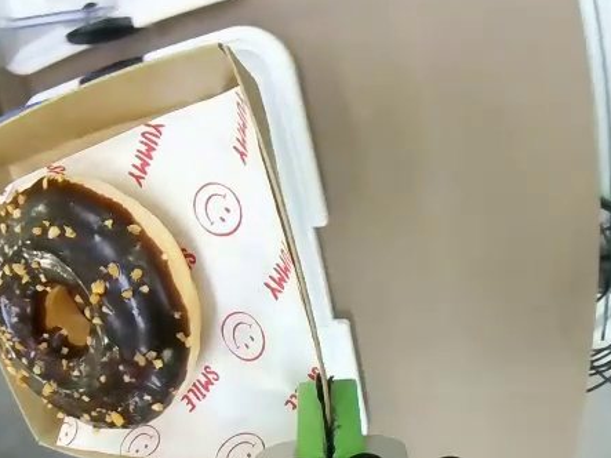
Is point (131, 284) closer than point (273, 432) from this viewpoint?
Yes

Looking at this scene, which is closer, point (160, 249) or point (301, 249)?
point (160, 249)

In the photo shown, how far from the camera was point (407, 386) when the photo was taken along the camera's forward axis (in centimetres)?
51.4

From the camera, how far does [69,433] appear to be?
7.26 inches

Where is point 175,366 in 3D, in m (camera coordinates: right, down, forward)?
(-0.039, 0.041, 0.142)

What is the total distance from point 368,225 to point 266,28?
7.71 inches

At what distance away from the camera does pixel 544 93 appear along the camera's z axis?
370mm

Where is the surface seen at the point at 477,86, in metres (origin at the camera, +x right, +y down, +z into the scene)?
(0.141, -0.117, 0.382)

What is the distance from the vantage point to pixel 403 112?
0.405 m

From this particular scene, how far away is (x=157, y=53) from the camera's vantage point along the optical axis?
16.47 inches

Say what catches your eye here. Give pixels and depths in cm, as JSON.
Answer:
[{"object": "chocolate donut", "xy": [87, 300], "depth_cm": 13.6}]

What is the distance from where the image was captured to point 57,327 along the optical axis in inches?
5.88

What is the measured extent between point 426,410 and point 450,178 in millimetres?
265

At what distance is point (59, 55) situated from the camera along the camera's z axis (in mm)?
428

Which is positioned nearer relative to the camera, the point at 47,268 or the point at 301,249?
the point at 47,268

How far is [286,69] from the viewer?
386 mm

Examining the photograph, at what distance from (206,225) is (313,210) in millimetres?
287

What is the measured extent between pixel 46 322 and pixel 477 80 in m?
0.358
